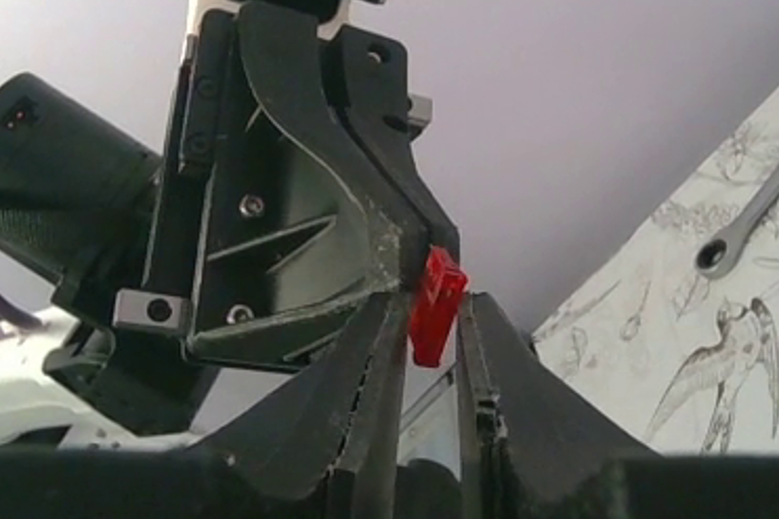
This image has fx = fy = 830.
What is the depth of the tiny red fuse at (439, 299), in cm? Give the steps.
Actual span ≈ 1.9 cm
Opposite edges: (421, 363), (451, 258)
Span in pixels = sqrt((451 - 421)^2 + (363 - 258)^2) = 109 px
Distance from the camera = focal length * actual span / span in pixels = 830 * 1.9 / 109 = 14.5 cm
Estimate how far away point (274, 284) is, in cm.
20.8
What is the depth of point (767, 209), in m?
0.598
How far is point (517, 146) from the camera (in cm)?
72.3
